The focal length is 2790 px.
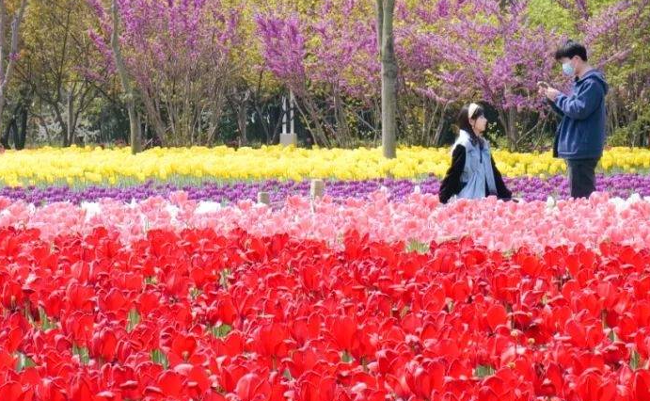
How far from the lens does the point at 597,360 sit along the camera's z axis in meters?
7.97

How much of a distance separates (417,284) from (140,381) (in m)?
4.60

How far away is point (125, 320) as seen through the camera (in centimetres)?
1061

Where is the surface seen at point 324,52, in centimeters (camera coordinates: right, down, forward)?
(-2, -304, 5732)

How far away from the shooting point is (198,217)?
2210cm

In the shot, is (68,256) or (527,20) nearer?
(68,256)

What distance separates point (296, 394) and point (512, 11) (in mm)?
43669

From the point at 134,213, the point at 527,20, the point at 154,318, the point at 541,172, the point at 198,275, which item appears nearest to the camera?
the point at 154,318

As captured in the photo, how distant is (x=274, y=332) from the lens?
8.99 meters

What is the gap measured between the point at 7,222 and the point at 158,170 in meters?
18.5

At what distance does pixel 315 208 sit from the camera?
76.5 ft

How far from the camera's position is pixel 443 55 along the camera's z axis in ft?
157

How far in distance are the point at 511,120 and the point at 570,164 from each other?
2486 cm

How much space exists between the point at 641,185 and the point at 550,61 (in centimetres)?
1129

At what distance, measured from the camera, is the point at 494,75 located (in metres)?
46.0

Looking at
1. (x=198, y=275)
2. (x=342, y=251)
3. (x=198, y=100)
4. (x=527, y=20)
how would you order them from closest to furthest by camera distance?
(x=198, y=275) → (x=342, y=251) → (x=527, y=20) → (x=198, y=100)

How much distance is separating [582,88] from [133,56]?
144ft

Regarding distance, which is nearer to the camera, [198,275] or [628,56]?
[198,275]

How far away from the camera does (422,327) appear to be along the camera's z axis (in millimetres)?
9673

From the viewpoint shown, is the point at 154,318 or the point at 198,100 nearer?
the point at 154,318

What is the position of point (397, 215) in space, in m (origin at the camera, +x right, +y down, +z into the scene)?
(0.51, 0.10, 19.77)

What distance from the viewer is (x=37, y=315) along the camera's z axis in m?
12.3

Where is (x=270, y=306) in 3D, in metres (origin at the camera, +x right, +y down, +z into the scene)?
(-0.21, 0.40, 10.54)
